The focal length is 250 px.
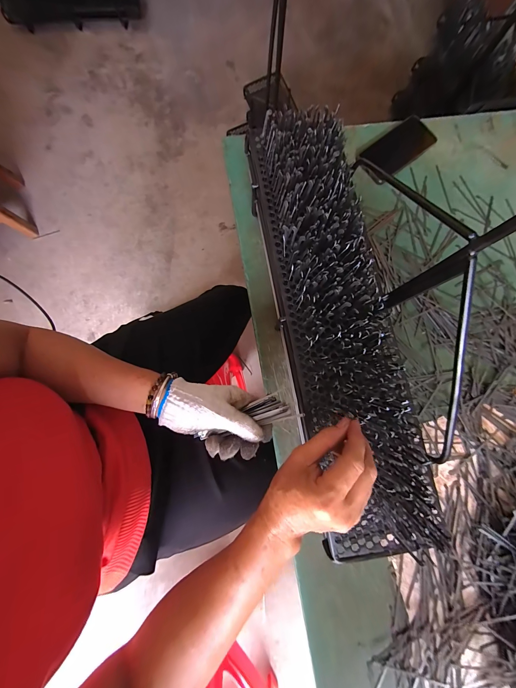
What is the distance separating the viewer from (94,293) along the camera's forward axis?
1.029 meters

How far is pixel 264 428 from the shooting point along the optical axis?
1.077 ft

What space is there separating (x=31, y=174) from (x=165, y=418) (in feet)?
5.431

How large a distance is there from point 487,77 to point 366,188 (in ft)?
2.937

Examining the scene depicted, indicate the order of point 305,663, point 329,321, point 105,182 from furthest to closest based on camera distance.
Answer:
point 105,182 > point 305,663 > point 329,321

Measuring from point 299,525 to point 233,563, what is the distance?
0.261 feet

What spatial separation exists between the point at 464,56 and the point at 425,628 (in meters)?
1.605

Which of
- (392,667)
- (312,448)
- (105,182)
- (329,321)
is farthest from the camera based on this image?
(105,182)

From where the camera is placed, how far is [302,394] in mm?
340

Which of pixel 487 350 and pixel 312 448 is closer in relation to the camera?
pixel 312 448

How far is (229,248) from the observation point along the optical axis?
3.490 feet

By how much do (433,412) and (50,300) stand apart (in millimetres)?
1308

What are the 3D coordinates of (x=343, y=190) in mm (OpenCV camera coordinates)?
(115, -210, 340)

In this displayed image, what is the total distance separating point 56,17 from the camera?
116.2 cm

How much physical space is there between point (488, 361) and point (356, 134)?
50.0 centimetres

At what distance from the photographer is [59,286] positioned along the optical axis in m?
1.026

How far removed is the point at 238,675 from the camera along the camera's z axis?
770 mm

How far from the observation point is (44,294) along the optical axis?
1.001 metres

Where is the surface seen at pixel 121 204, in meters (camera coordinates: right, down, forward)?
(-0.612, -0.627, 1.086)

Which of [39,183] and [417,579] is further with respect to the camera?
[39,183]

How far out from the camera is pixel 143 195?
3.576ft

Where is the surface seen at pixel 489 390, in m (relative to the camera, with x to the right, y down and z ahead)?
(0.392, 0.076, 0.449)

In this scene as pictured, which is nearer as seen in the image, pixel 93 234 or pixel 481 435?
pixel 481 435
